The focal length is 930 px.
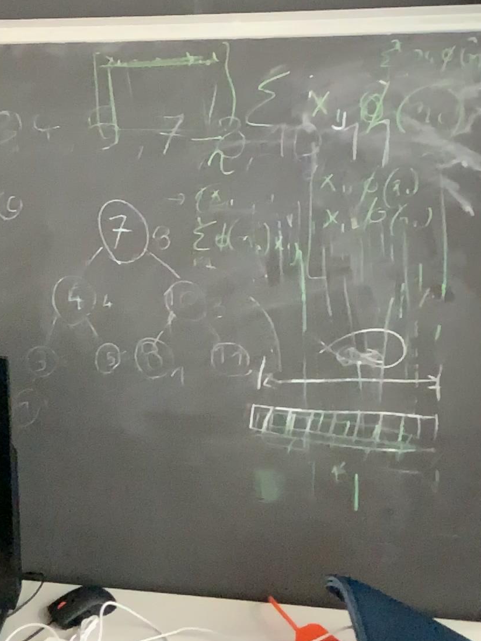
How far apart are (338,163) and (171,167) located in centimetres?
25

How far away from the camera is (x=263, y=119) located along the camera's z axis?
1361 millimetres

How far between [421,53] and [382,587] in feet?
2.75

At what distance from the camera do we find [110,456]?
1566 millimetres

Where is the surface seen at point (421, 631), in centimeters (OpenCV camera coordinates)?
(23, 39, 126)

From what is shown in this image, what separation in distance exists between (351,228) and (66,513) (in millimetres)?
687

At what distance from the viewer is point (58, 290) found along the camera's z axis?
149 cm

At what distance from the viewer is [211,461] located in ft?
5.05

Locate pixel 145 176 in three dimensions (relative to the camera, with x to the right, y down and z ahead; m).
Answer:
(-0.15, -0.22, 1.41)

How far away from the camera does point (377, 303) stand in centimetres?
142

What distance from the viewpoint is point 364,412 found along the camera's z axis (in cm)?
148

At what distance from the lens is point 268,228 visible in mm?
1409

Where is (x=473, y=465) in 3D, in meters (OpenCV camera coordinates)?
(0.35, 0.22, 1.48)

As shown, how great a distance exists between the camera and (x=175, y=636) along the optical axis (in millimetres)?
1479

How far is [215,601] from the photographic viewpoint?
1578 millimetres
